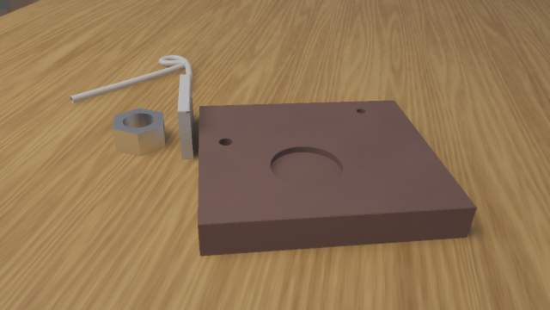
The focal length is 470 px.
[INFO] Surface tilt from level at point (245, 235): 90°
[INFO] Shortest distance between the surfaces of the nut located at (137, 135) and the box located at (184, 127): 0.5 inches
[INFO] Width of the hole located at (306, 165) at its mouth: 2.0 inches
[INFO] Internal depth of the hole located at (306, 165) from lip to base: 0.2 inches
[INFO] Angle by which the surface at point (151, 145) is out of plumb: 0°
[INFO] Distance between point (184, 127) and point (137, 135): 1.5 inches
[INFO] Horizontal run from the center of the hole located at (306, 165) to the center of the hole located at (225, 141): 2.5 inches
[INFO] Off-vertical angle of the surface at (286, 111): 90°
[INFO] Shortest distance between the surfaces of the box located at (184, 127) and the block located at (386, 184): 0.2 inches
